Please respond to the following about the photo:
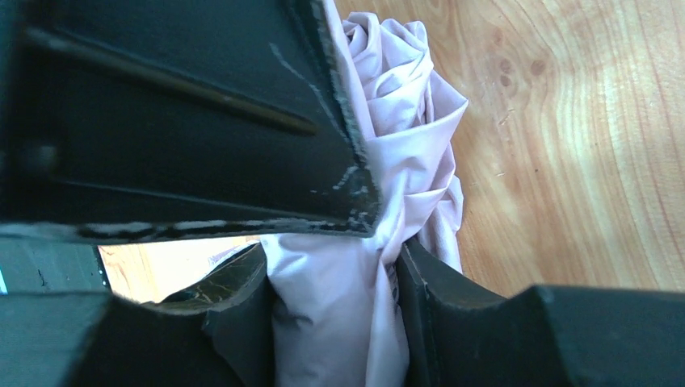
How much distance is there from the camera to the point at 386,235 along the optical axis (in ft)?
0.302

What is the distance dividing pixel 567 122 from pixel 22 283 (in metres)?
0.380

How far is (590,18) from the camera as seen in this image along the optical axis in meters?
0.116

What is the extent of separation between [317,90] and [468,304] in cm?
5.0

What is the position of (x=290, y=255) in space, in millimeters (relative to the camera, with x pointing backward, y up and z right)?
(-86, -16, -12)

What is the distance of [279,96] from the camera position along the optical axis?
0.063 meters

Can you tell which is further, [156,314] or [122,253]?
[122,253]

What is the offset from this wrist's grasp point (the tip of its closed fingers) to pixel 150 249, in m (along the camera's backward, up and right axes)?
(-0.068, -0.019, -0.113)

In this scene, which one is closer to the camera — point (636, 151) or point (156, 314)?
point (156, 314)

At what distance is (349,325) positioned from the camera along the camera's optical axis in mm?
86

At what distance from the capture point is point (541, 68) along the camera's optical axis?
0.405 feet

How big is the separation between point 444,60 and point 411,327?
0.101 meters

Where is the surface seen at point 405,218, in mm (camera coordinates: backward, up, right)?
(-99, -8, 19)

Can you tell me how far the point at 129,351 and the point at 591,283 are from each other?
14.5cm

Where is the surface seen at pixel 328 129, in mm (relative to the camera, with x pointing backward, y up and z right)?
(-73, 13, -2)

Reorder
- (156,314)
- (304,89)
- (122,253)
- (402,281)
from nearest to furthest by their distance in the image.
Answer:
(156,314), (304,89), (402,281), (122,253)

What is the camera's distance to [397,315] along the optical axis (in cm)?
10.7

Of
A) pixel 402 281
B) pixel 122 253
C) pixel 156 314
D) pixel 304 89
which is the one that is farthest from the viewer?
pixel 122 253

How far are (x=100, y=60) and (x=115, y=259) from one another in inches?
9.18

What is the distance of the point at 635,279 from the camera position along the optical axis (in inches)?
4.71

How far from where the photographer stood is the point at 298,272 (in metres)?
0.085

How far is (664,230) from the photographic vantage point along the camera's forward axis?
115mm

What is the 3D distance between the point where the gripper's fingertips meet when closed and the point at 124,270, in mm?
164

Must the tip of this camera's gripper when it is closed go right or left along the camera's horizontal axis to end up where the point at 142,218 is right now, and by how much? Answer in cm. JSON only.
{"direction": "left", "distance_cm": 2.4}

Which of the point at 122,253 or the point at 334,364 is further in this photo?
the point at 122,253

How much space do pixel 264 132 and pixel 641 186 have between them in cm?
12.8

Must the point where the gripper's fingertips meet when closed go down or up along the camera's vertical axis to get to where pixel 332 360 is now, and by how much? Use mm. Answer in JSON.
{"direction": "down", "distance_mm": 24}
